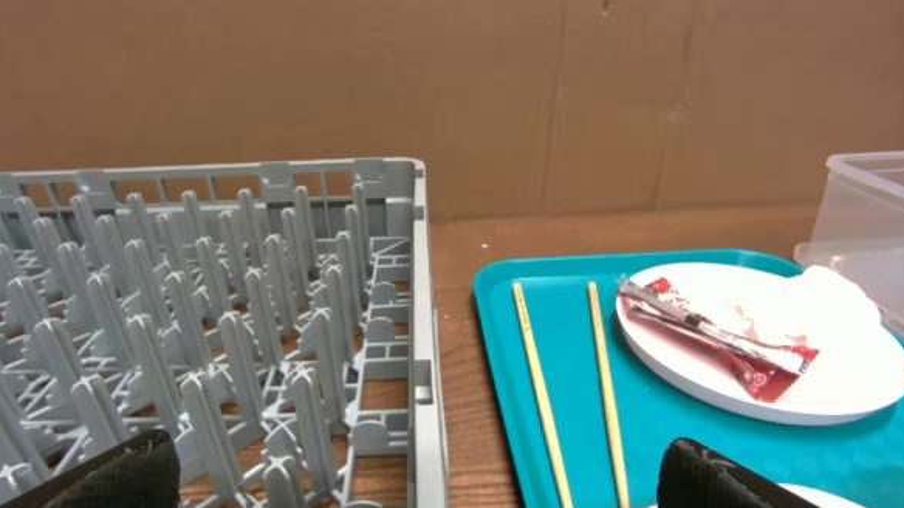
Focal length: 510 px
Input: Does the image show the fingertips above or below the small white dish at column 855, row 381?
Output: Below
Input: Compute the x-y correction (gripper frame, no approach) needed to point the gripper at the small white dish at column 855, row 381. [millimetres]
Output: 294 millimetres to the right / 137 millimetres down
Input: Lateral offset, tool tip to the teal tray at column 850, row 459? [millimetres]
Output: 251 millimetres to the right
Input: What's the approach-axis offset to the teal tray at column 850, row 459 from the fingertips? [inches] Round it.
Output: Approximately 6 inches
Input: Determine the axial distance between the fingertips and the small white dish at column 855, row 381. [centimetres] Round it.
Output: Approximately 20 centimetres
